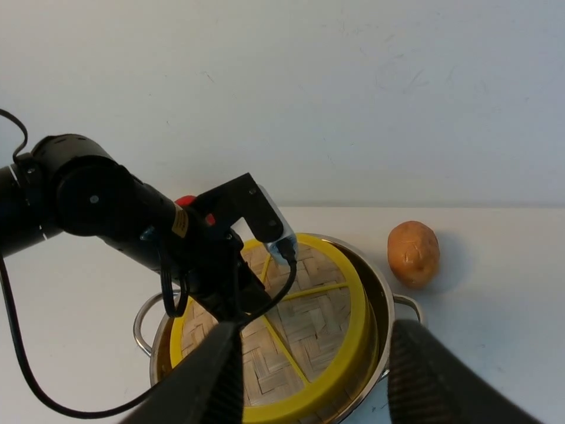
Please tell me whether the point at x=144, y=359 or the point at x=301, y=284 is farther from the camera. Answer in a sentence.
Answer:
That's the point at x=144, y=359.
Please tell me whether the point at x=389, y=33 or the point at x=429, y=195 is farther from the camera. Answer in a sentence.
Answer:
That's the point at x=429, y=195.
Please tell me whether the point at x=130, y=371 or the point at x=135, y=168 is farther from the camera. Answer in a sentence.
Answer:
That's the point at x=135, y=168.
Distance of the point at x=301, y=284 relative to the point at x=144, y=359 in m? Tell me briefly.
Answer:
Roughly 0.244 m in a straight line.
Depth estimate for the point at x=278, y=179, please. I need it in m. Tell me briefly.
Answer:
Close to 0.810 m.
